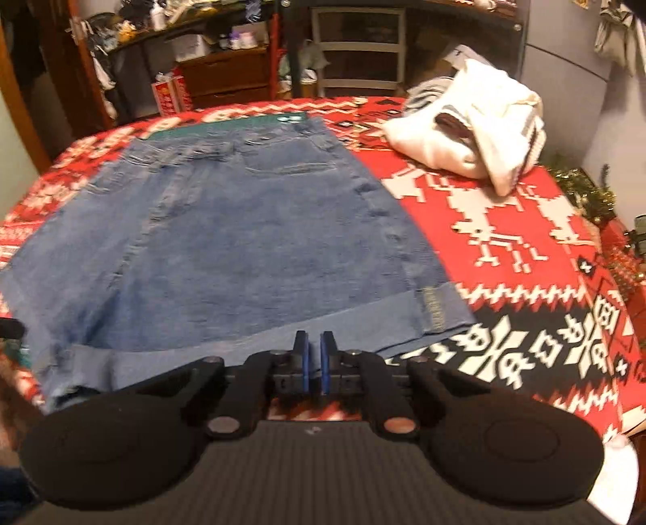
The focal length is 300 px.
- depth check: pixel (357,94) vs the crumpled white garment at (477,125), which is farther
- Pixel (357,94).
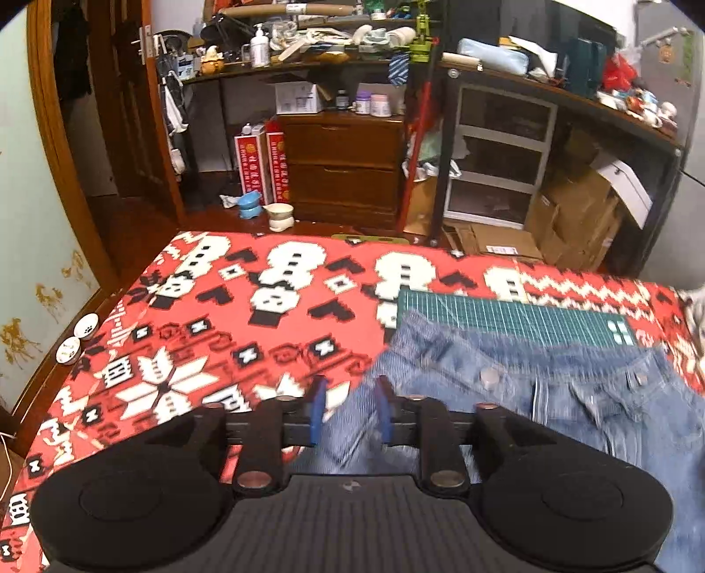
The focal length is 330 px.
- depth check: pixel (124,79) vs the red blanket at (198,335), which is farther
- Pixel (124,79).
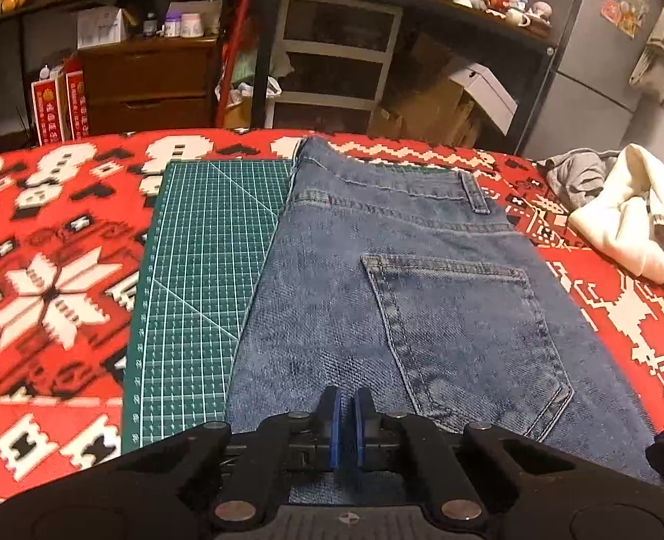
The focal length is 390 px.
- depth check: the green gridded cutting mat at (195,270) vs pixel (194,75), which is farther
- Pixel (194,75).
